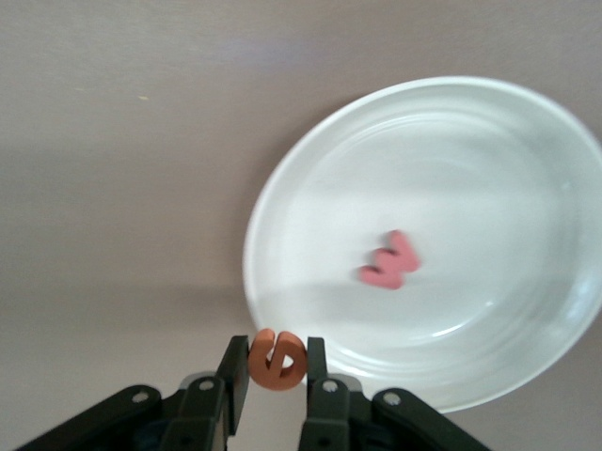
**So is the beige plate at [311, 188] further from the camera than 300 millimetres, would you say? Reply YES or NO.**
NO

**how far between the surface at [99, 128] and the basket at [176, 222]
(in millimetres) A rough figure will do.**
not in the image

